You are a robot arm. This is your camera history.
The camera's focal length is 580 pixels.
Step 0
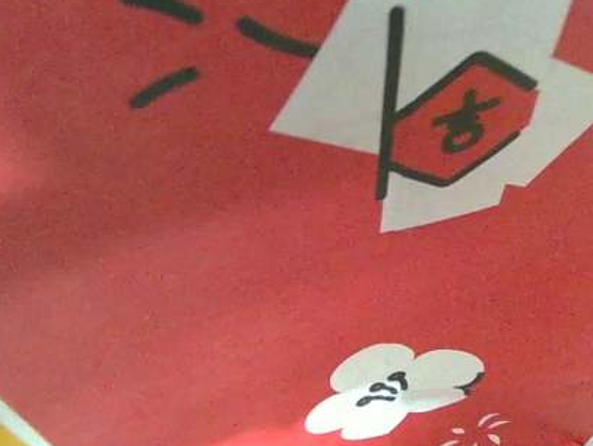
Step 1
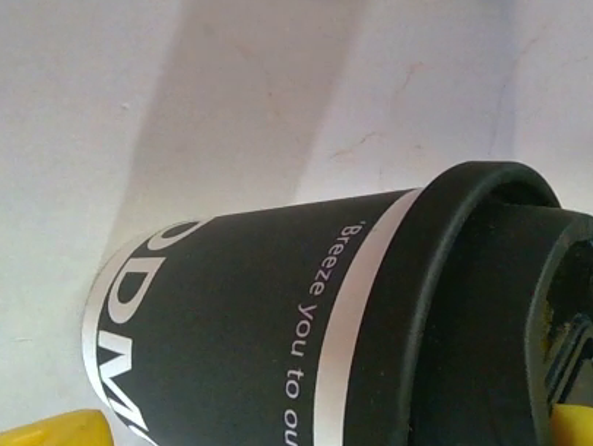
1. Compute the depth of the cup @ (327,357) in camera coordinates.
The camera is 3.4 inches from the cup @ (327,357).
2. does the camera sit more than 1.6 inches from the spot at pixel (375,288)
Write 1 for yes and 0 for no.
1
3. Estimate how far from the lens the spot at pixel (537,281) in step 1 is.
Its depth is about 3.2 inches.
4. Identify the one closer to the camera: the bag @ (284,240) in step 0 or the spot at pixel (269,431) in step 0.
Closer: the bag @ (284,240) in step 0
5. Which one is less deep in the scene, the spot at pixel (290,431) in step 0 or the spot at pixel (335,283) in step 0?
Should be the spot at pixel (335,283) in step 0.
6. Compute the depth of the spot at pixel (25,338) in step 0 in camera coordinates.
Maybe 2.5 inches.
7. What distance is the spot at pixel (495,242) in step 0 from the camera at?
Somewhere near 3.0 inches.
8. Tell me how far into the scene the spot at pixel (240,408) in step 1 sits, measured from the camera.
3.9 inches or so.
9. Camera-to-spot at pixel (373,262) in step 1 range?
About 3.5 inches from the camera.
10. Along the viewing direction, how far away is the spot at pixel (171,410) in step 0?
That's 3.3 inches.
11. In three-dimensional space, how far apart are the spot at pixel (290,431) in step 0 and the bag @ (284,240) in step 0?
That's roughly 2.1 inches.
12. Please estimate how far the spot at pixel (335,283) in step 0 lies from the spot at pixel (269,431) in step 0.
Estimated: 1.6 inches.
